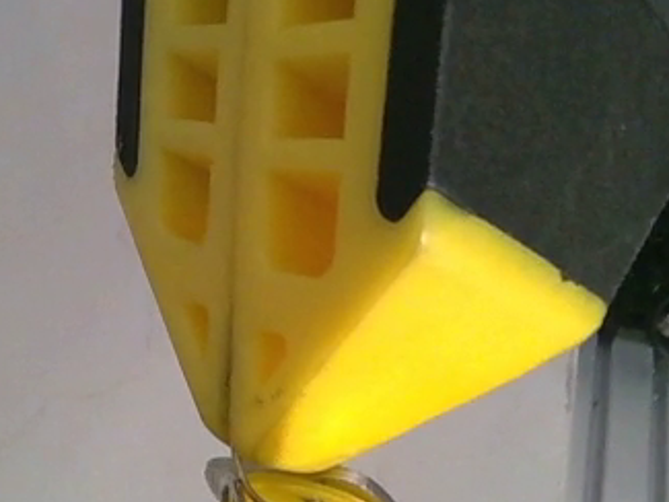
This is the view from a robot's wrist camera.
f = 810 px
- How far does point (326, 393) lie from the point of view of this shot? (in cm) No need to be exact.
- ~8 centimeters
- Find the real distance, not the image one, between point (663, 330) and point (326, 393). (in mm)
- ~416 millimeters
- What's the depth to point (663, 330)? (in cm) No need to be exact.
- ~45 centimeters
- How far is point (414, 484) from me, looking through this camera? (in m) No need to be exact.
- ~0.39 meters
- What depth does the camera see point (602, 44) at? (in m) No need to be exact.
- ~0.08 meters
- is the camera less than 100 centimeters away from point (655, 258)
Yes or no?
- yes
